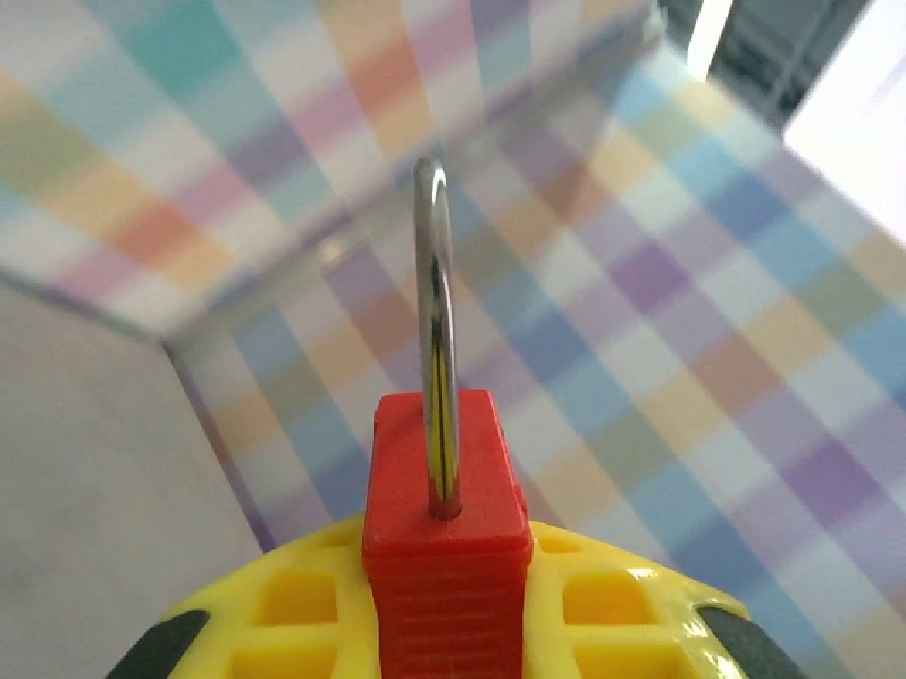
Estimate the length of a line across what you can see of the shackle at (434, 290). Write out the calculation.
Physical span ≈ 4.3 cm
Edges: (429, 158), (445, 517)
Span in pixels = sqrt((445 - 429)^2 + (517 - 158)^2) = 359 px
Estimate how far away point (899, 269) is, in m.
0.748
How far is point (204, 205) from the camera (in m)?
0.695
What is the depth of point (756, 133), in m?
0.835
